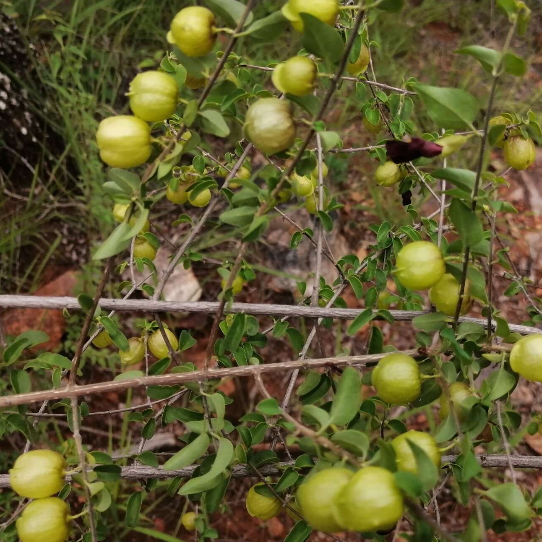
Q: gripper aperture needed for the small green leaf near (448, 105)?
A: About 0.7 inches
Q: The green round fruit near (322, 498) — real length?
A: About 1.0 inches
Q: Tell me how long the dark purple flower near (410, 149) is, end to end.
A: About 1.1 inches
Q: How far does the small green leaf near (448, 105) extend at its longest?
A: About 1.2 inches
Q: Could you tell me the width of the dark purple flower near (410, 149)?
A: About 0.4 inches
